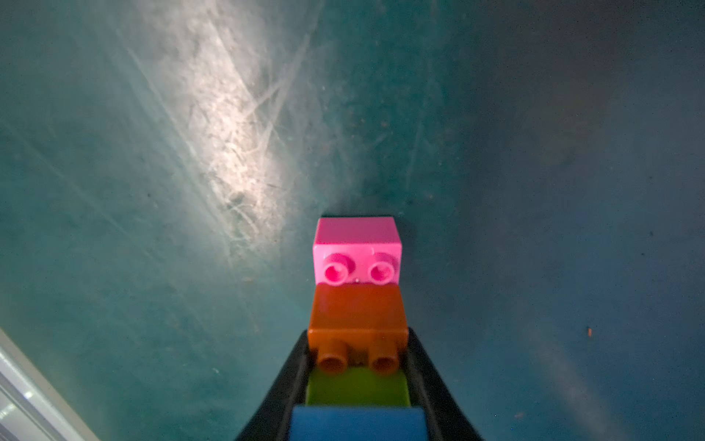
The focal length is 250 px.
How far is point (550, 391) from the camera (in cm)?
15.8
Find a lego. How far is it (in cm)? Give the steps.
Position in the image: (356, 244)
Edge pixels: (312, 252), (401, 250)
Span in pixels = √((401 − 312)² + (252 − 250)²) = 89 px
Physical span ≈ 3.2 cm
Depth = focal length × physical span ÷ span in pixels = 250 × 3.2 ÷ 89 = 9.0 cm
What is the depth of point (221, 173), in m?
0.094
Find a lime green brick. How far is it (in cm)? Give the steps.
Position in the image: (356, 388)
Edge pixels: (307, 386), (407, 387)
Span in pixels = √((407 − 307)² + (387 − 386)²) = 100 px
Physical span ≈ 3.0 cm
Depth = focal length × physical span ÷ span in pixels = 250 × 3.0 ÷ 100 = 7.5 cm
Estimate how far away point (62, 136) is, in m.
0.087
